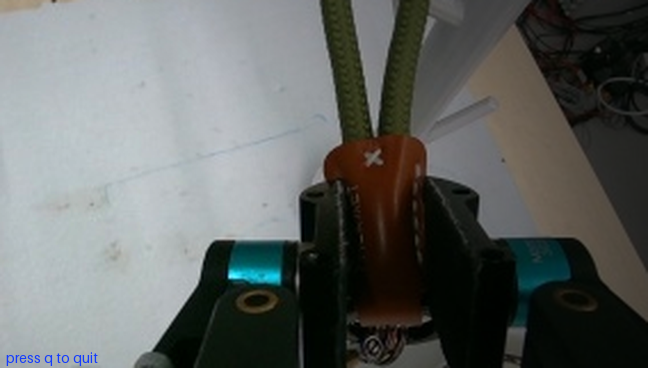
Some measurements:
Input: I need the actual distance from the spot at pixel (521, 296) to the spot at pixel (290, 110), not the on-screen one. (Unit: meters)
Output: Roughly 0.279m.
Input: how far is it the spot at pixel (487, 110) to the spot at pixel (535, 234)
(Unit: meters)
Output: Roughly 0.142m.
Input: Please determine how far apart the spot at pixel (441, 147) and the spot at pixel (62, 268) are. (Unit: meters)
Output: Roughly 0.250m.
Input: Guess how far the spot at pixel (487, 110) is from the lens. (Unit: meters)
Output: Roughly 0.234m.
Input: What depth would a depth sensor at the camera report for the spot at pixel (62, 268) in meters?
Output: Roughly 0.280m.
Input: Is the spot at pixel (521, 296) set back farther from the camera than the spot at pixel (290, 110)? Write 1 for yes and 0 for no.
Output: 0
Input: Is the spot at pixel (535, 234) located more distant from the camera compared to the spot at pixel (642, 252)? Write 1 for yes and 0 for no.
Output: 0
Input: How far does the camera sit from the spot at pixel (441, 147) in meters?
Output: Roughly 0.347m.
